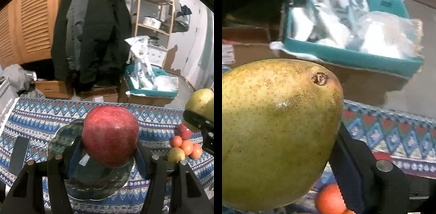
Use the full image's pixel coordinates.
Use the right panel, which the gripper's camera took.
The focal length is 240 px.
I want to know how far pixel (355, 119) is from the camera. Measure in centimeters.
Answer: That's 39 cm.
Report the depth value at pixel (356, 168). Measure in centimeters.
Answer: Estimated at 9 cm.
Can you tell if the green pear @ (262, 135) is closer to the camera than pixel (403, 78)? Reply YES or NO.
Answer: YES
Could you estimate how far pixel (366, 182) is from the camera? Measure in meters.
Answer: Its depth is about 0.08 m.
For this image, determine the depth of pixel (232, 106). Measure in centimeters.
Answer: Depth: 8 cm.
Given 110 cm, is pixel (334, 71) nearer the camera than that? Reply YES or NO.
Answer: YES
